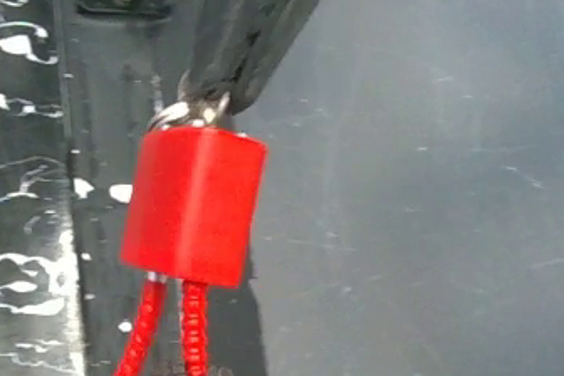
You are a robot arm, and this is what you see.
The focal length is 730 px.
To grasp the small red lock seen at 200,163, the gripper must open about 2.6 cm.
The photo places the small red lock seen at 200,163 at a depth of 14.0 cm.
